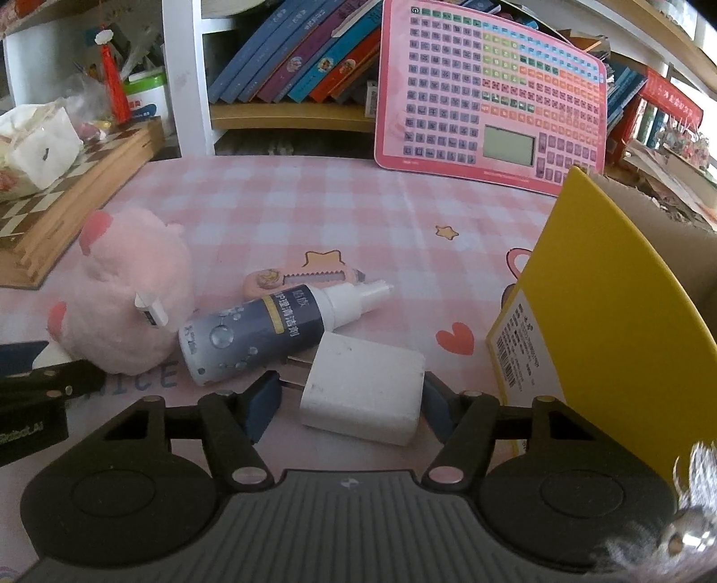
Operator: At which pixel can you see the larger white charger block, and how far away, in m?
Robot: <363, 388>, 0.135 m
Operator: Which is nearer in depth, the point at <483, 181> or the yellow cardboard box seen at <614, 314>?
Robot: The yellow cardboard box seen at <614, 314>
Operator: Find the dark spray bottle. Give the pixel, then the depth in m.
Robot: <269, 334>, 0.154 m
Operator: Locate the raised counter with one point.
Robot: I'd need a view that shows the raised counter, and this one doesn't.
